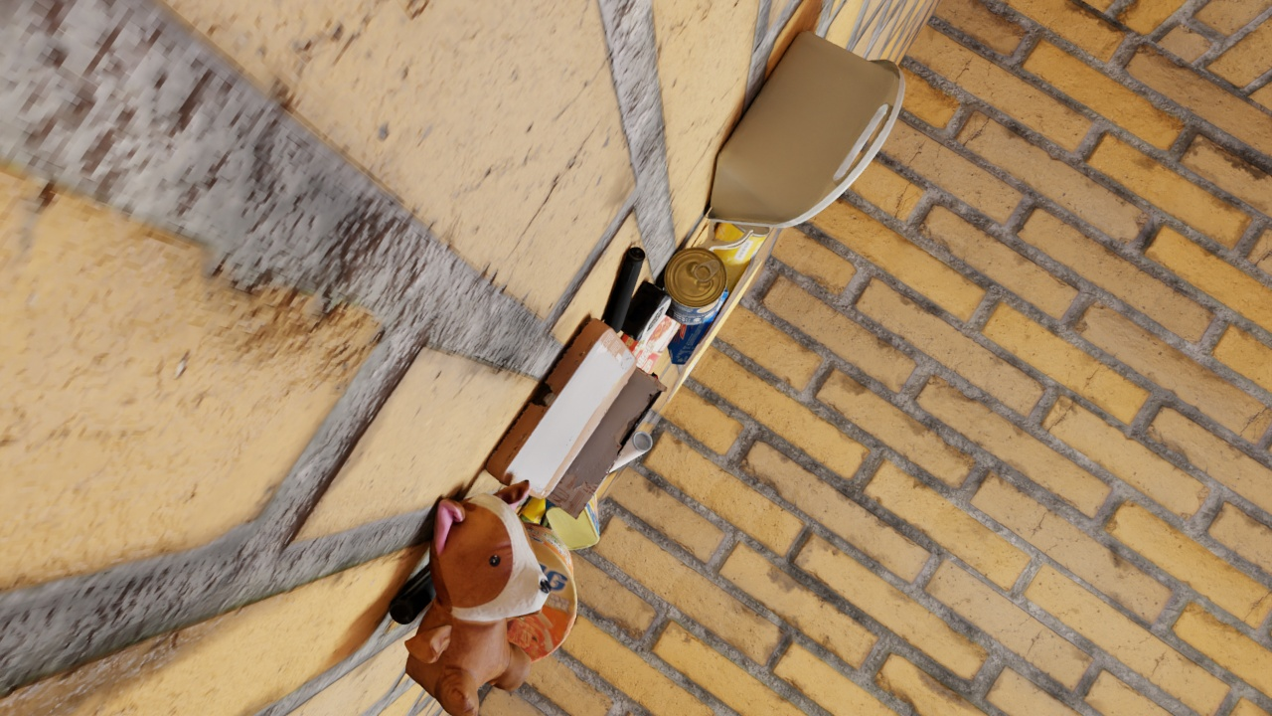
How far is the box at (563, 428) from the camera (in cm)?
95.1
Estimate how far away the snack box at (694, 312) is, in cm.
127.9
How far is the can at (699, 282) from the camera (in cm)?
114.1
